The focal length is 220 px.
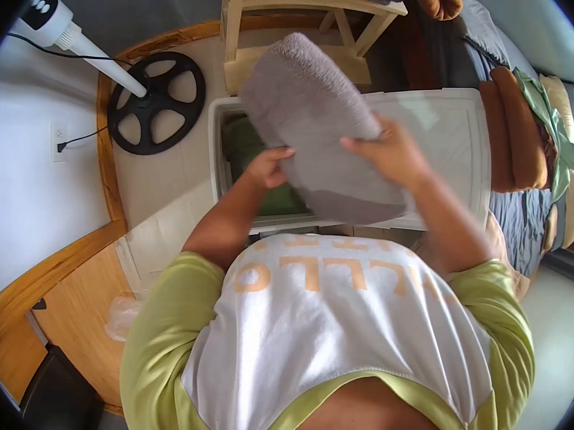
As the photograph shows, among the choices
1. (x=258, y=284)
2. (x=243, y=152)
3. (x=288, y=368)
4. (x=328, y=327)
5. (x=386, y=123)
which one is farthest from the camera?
(x=243, y=152)

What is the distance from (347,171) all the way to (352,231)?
24.73 inches

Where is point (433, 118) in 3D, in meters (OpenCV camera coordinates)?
(0.377, -0.252, 0.437)

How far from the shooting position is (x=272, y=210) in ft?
2.308

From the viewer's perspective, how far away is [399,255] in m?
0.225

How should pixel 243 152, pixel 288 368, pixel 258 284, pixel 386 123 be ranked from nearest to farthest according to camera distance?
1. pixel 288 368
2. pixel 258 284
3. pixel 386 123
4. pixel 243 152

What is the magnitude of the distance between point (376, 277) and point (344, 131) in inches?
6.72

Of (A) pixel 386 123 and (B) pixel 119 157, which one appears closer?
(A) pixel 386 123

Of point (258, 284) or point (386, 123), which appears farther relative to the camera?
point (386, 123)

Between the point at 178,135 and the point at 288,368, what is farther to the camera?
the point at 178,135

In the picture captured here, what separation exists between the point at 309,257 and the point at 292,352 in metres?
0.100

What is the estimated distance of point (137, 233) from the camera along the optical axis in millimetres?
720

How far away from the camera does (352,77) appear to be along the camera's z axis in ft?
2.002

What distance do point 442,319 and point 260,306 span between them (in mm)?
169

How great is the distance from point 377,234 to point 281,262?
2.244 feet

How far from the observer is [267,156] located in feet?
1.340

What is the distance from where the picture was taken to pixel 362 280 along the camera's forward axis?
0.194 m

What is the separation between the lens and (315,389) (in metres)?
0.113

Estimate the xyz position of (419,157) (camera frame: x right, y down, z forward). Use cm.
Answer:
(17.0, -7.4, 24.0)

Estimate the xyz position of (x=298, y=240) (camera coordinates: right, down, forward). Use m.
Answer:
(0.012, 0.028, 0.245)

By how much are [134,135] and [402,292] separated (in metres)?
0.864

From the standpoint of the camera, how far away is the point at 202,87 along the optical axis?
0.658 metres

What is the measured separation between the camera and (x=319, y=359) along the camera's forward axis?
0.446ft
